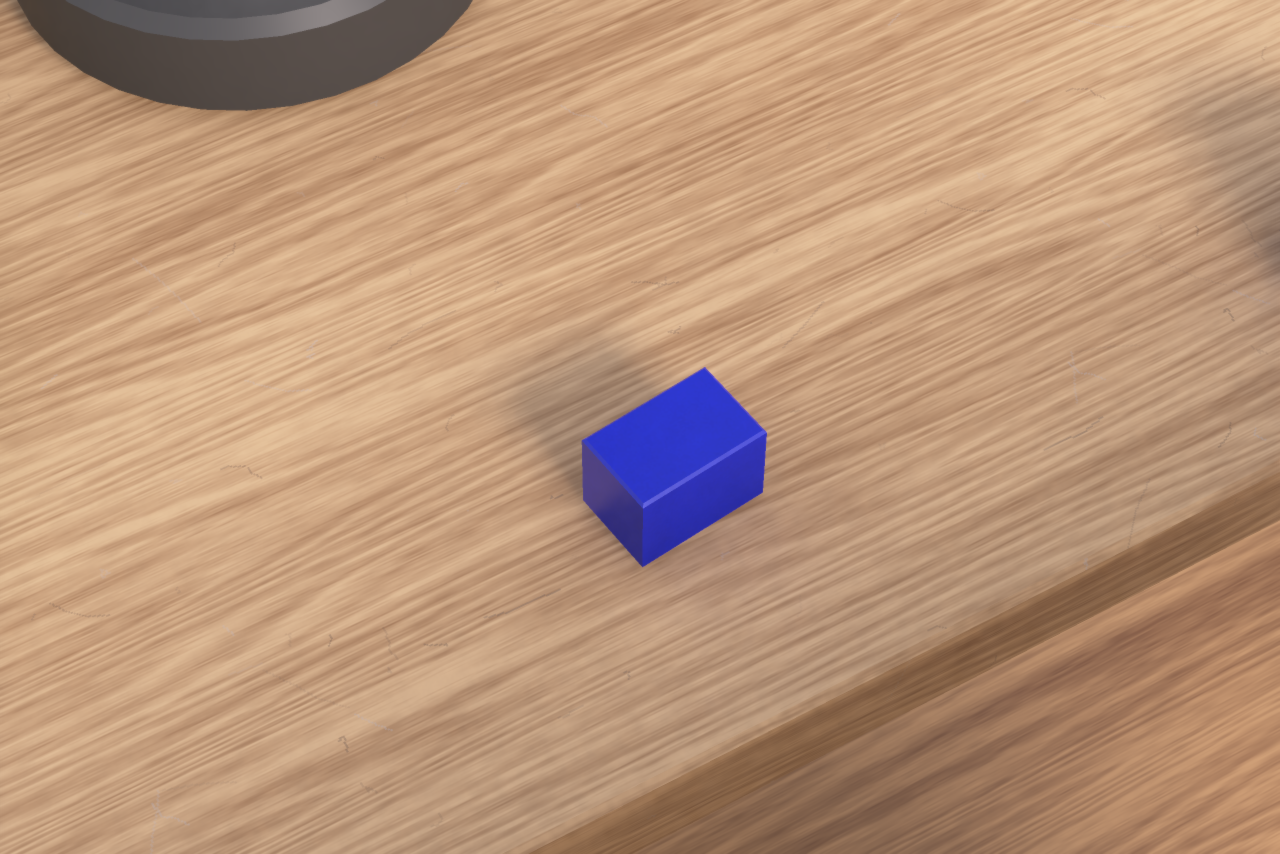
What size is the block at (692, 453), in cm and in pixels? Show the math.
Real span ≈ 4.4 cm
Opposite edges: (596, 513), (751, 417)
Span in the image = √((751 - 596)² + (513 - 417)²) = 182 px
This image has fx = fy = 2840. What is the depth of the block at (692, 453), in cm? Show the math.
Depth = focal length × real span / span in the image = 2840 × 4.4 / 182 = 68.7 cm
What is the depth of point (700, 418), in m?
0.67
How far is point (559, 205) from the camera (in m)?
0.75
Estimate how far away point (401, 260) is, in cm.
73.5
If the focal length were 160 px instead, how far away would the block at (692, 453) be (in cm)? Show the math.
Depth = focal length × real span / span in the image = 160 × 4.4 / 182 = 3.9 cm
